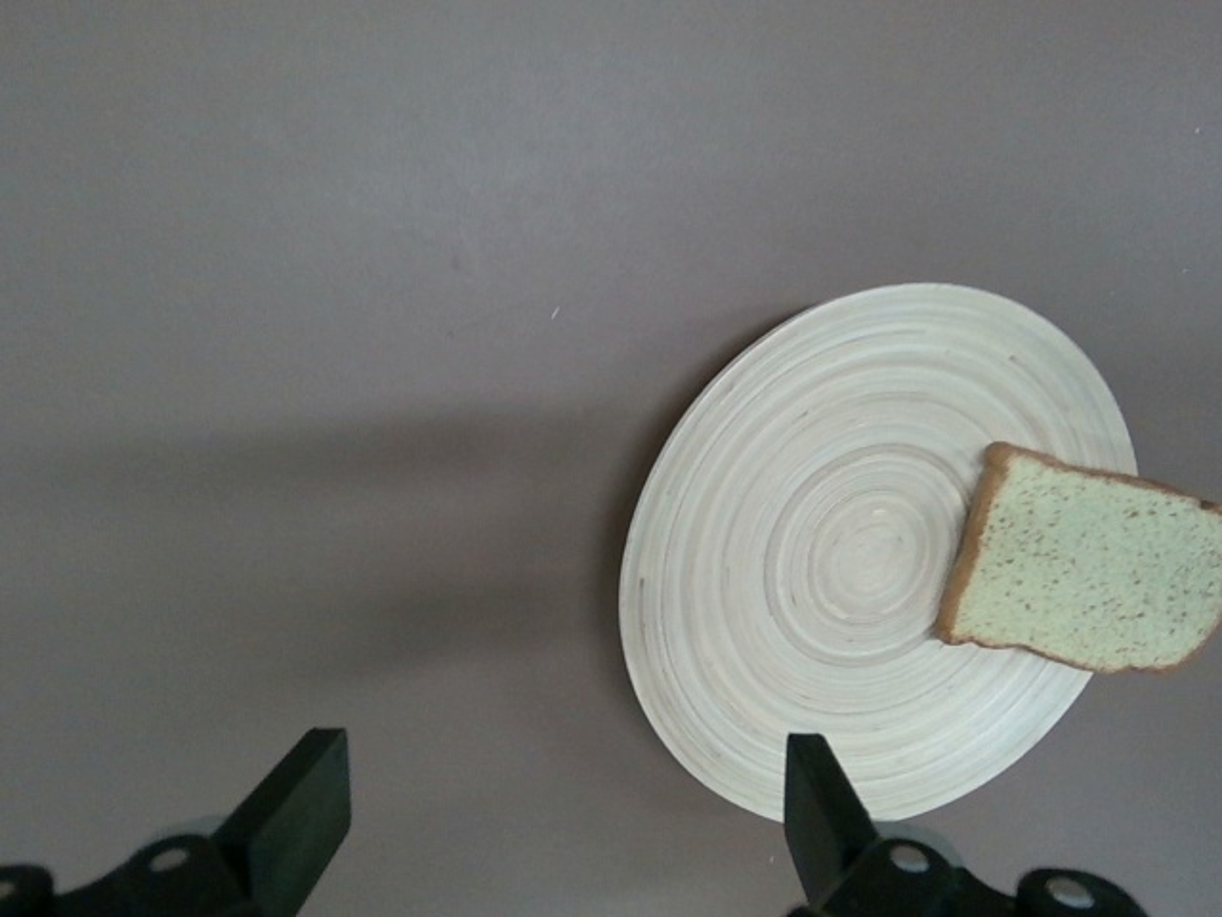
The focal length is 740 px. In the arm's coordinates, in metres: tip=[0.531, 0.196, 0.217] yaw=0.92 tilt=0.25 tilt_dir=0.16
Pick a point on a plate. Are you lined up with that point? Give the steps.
Plate: pixel (802, 554)
Spot straight below the gripper: (517, 483)
Offset right in the picture ≈ 0.150 m
Offset up in the picture ≈ -0.049 m
Picture right, in the arm's axes = (cos(yaw), sin(yaw)) = (cos(0.92), sin(0.92)) = (0.606, 0.796)
Picture up, in the arm's axes = (-sin(yaw), cos(yaw)) = (-0.796, 0.606)
Move = offset right × picture right + offset up × picture up = 0.150 × (0.606, 0.796) + (-0.049) × (-0.796, 0.606) = (0.130, 0.090) m
New position = tip + move = (0.531, 0.196) + (0.130, 0.090) = (0.661, 0.286) m
Length of the move = √(0.130² + 0.090²) = 0.158 m
Lined up (within 0.02 m)? 0.158 ≥ 0.02, so no
